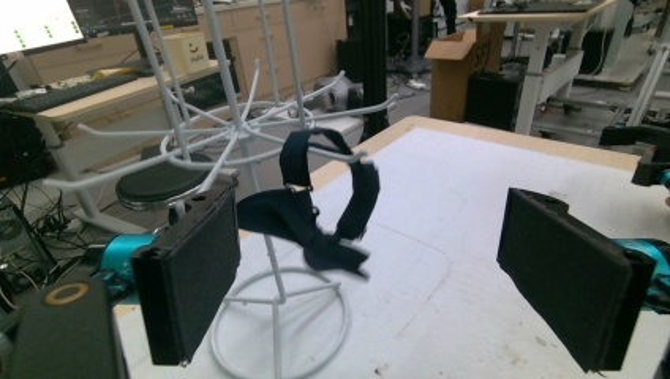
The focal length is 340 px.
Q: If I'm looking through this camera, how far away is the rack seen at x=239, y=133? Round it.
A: Somewhere near 23 cm.
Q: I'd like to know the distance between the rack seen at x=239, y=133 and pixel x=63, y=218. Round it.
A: I'd say 189 cm.
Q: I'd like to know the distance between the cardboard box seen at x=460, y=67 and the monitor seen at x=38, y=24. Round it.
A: Straight line: 205 cm.
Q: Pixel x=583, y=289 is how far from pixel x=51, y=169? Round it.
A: Best guess: 286 cm.
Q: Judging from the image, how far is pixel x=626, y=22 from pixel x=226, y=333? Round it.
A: Around 386 cm, point to point.
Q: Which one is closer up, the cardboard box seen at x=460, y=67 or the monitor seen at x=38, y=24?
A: Should be the monitor.
